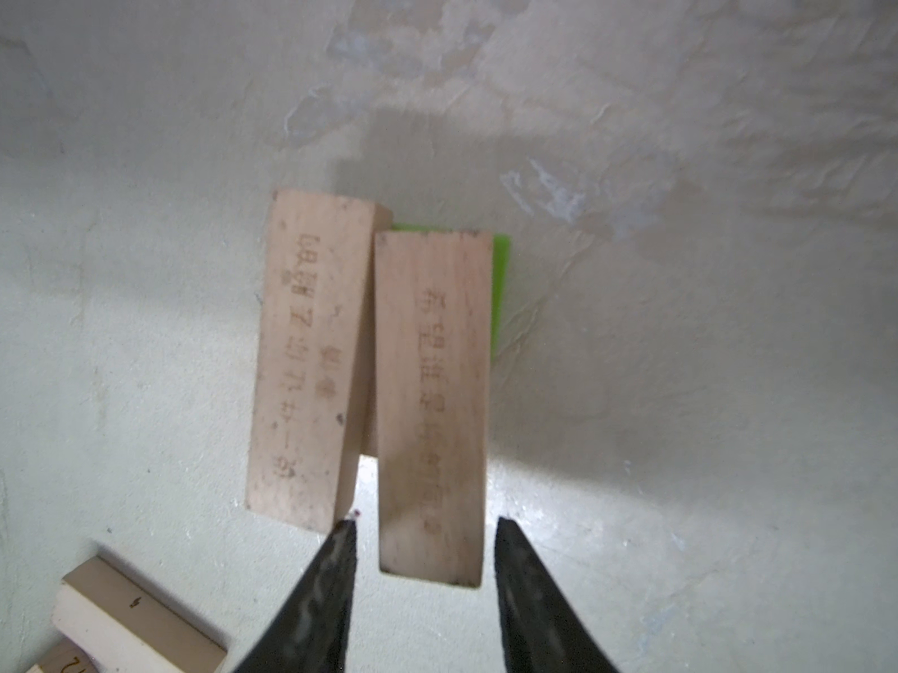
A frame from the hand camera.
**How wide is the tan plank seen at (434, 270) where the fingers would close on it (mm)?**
Maybe 25 mm.

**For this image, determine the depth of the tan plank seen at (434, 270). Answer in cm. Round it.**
8 cm or so.

